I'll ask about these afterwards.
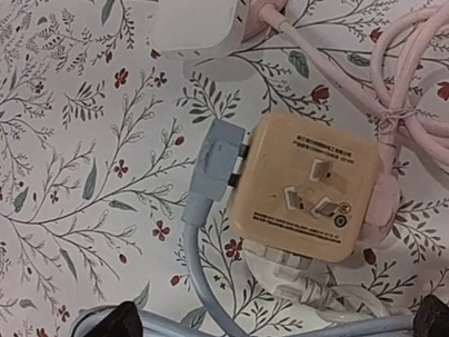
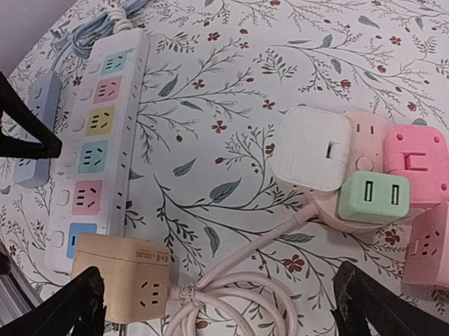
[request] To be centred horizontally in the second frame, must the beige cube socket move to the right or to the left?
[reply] Right.
